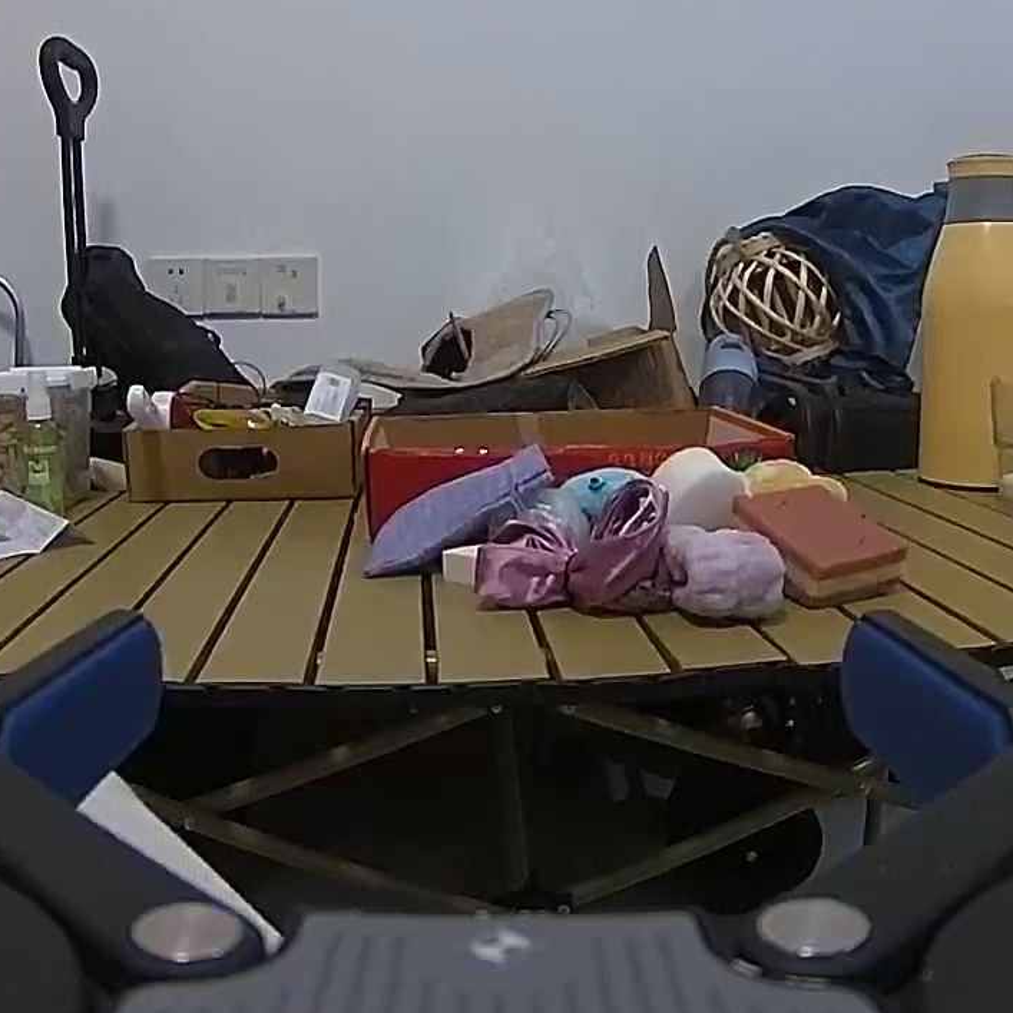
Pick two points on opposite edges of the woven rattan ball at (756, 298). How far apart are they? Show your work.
Physical size ≈ 18.1 cm
Edge pixels: (708, 298), (836, 298)
Size in pixels = 836 - 708 = 128 px
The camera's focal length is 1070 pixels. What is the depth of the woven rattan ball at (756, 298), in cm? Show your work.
Depth = focal length * physical size / size in pixels = 1070 * 18.1 / 128 = 151.3 cm
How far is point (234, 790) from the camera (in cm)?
56.3
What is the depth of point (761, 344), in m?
1.452
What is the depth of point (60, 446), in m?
0.878
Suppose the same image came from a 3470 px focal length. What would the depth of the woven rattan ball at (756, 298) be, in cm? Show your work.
Depth = focal length * physical size / size in pixels = 3470 * 18.1 / 128 = 490.7 cm
